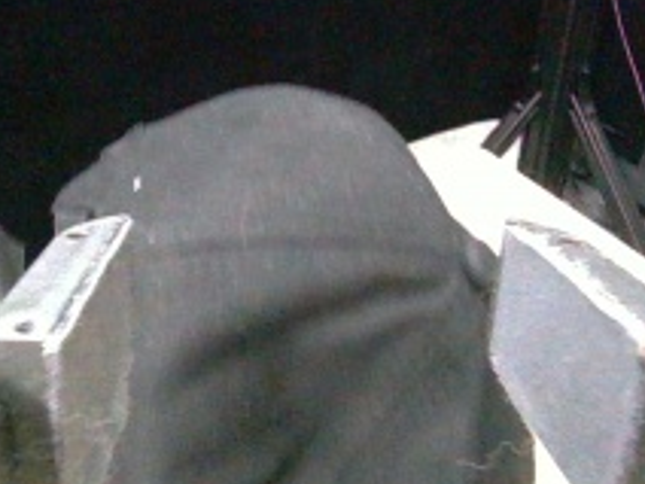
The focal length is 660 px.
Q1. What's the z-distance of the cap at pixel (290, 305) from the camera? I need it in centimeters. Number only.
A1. 15.6

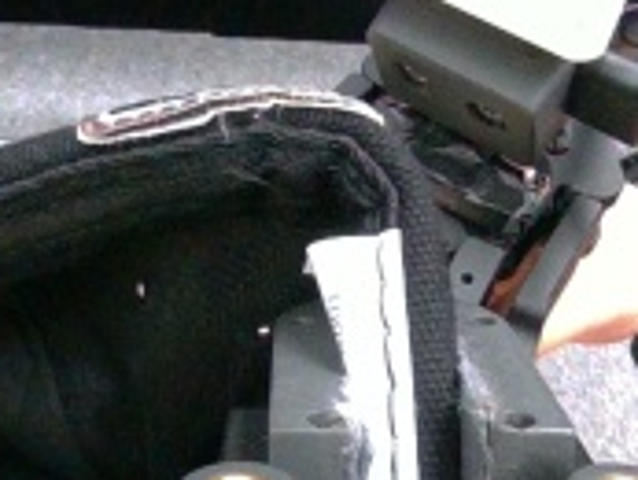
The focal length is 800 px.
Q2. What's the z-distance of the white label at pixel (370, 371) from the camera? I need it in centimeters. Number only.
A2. 8.7

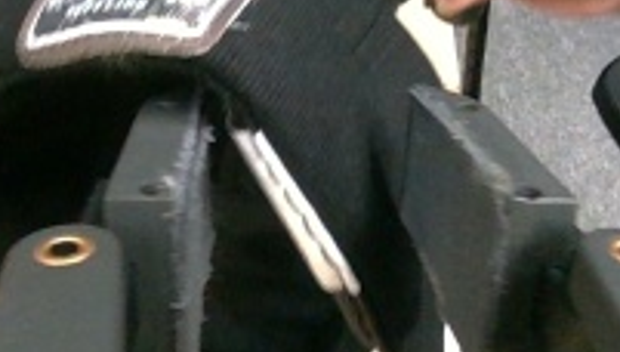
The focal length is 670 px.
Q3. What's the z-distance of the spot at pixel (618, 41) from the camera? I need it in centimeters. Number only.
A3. 136.9

